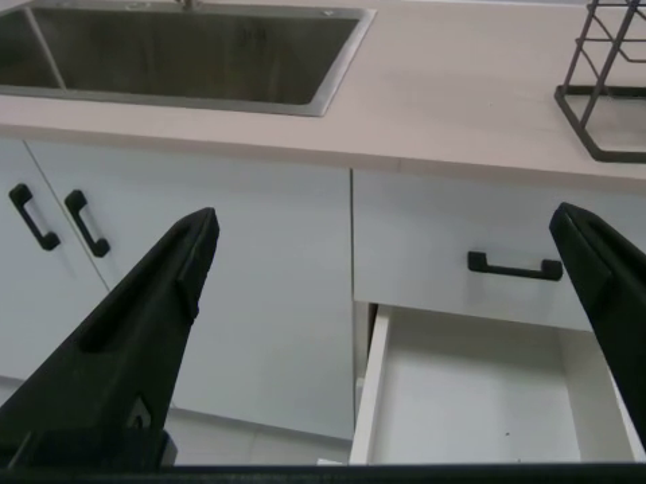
- The spot at pixel (630, 79) and the spot at pixel (524, 343): which one is nearer to the camera?
- The spot at pixel (630, 79).
- Next: the spot at pixel (536, 331) or the spot at pixel (218, 85), which is closer to the camera?
- The spot at pixel (536, 331).
- camera to the spot at pixel (120, 42) distance pls
A rough figure will do.
- About 0.86 metres.
